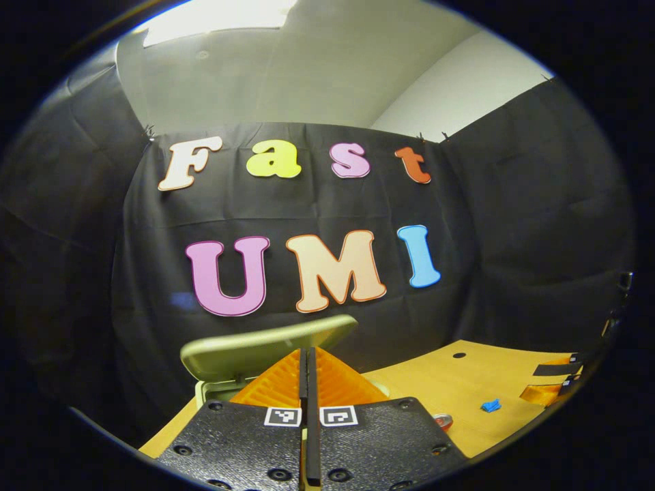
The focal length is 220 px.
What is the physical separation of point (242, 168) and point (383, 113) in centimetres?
185.4

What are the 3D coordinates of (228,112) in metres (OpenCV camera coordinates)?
(-0.962, -1.569, 1.677)

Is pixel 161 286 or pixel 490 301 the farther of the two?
pixel 490 301

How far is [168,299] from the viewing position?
57.2 centimetres

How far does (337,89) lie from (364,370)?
2.387 meters

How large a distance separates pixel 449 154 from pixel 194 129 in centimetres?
144.6

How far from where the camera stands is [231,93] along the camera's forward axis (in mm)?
1432

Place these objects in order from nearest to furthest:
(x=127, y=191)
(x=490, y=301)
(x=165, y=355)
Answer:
(x=165, y=355)
(x=127, y=191)
(x=490, y=301)

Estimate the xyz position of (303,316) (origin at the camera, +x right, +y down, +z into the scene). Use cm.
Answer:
(-7.4, 26.5, 67.6)

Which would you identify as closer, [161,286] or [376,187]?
[161,286]

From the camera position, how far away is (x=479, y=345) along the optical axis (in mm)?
679

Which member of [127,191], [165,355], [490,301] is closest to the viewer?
[165,355]

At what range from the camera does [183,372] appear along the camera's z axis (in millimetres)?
520

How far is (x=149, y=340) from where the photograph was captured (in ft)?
1.670

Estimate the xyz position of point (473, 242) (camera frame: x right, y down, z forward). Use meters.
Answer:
(0.768, -0.023, 0.967)

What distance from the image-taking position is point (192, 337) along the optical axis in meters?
0.562

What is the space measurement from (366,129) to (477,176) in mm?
680

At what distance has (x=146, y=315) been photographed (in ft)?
1.745

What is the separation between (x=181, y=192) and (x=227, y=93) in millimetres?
1619

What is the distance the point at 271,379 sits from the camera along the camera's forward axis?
91mm

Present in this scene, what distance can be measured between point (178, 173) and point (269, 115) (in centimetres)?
167.8

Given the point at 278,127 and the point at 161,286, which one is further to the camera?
the point at 278,127

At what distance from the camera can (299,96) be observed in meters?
1.644
